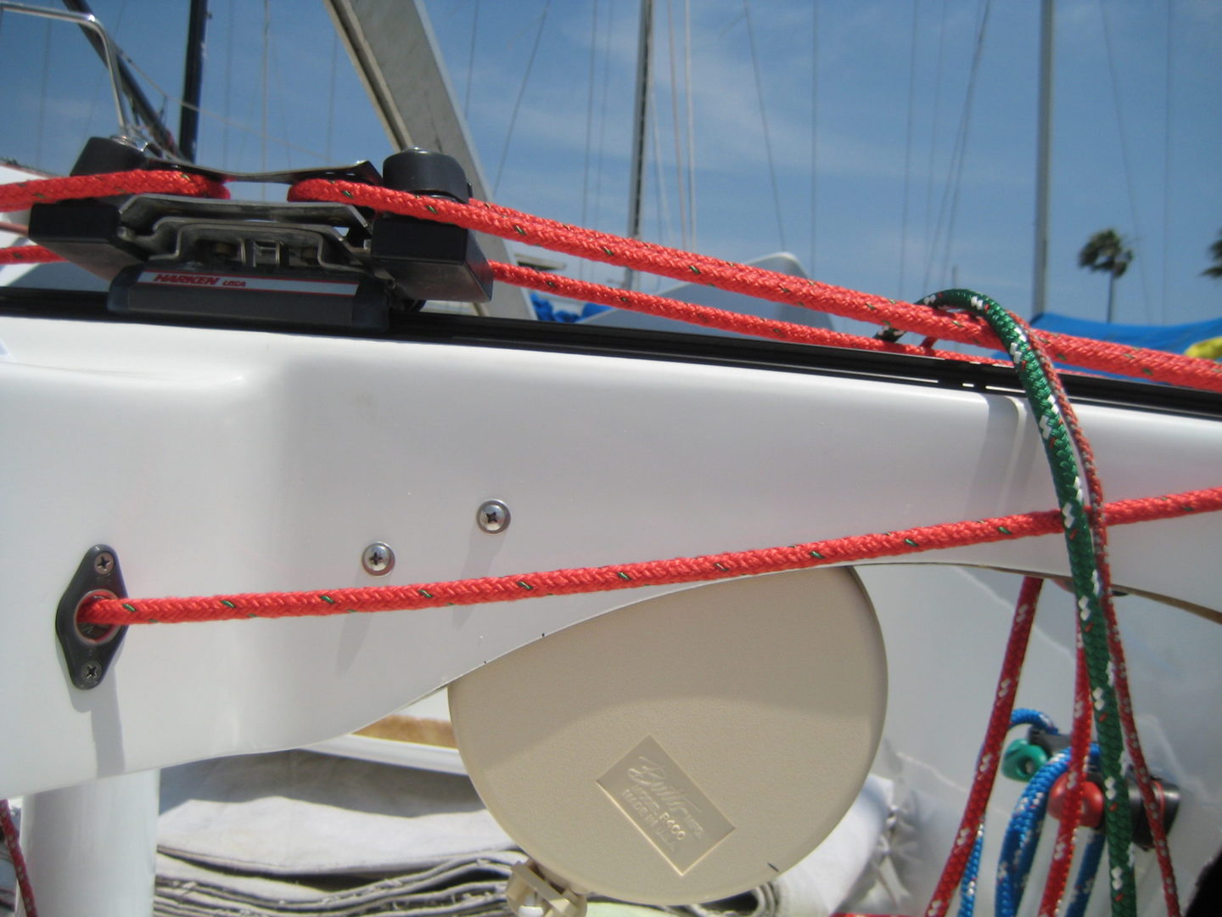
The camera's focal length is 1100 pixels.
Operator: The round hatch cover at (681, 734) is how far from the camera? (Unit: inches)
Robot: 19
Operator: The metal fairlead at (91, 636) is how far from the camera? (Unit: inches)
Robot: 17
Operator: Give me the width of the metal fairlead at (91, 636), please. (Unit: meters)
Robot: 0.03
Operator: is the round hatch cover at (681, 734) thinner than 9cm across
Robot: No.
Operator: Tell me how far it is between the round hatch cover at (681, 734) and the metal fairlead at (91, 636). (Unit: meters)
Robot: 0.25
